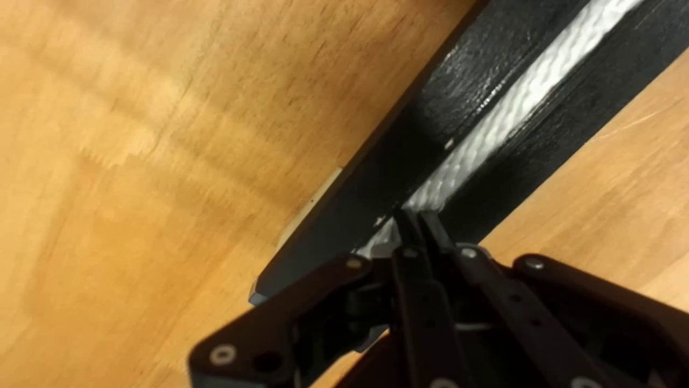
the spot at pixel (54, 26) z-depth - 18.4 centimetres
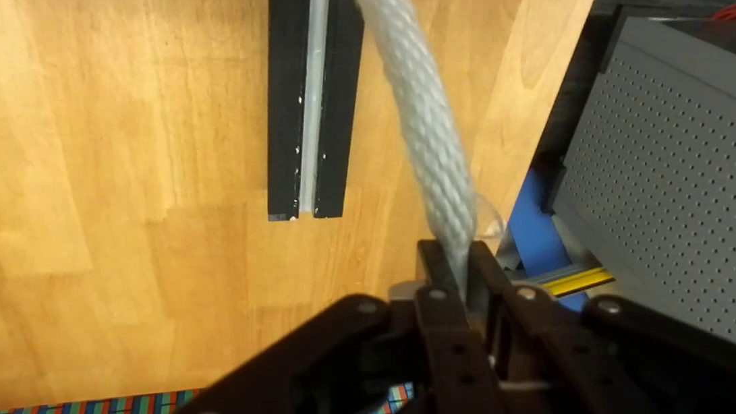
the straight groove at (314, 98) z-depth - 38.9 centimetres
